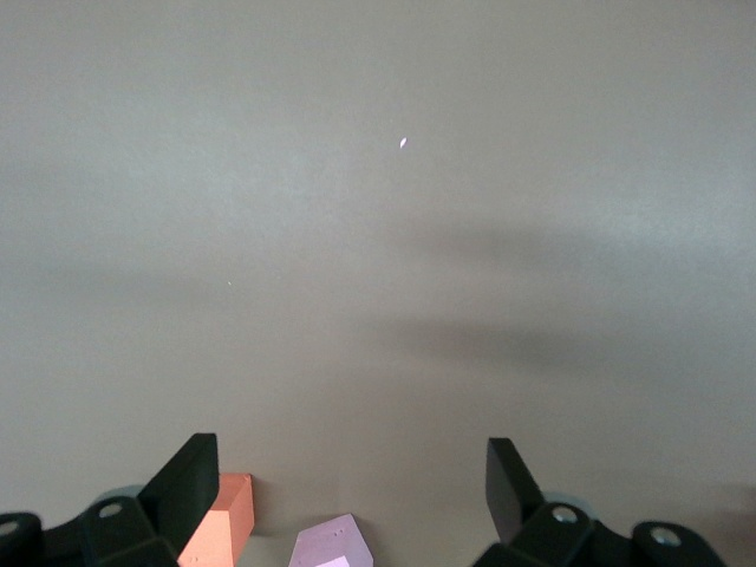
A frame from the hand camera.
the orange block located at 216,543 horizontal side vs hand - left
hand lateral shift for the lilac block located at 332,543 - 3.7 centimeters to the left
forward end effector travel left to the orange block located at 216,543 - 23.4 centimeters
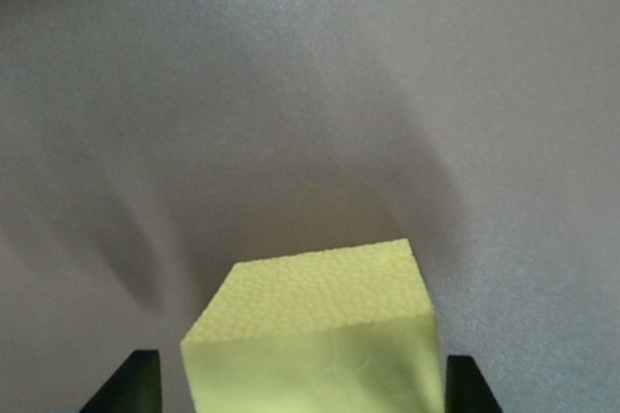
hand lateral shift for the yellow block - 0.5 centimeters to the right
